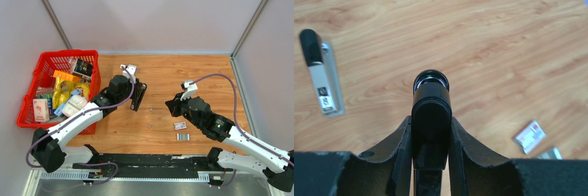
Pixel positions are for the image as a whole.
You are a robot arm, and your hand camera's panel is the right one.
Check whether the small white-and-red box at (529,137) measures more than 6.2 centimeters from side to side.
Nope
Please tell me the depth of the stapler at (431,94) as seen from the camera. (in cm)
~11.6 centimeters
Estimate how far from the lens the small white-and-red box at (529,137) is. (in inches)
~14.8 inches
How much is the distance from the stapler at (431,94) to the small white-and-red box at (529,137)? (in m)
~0.342 meters
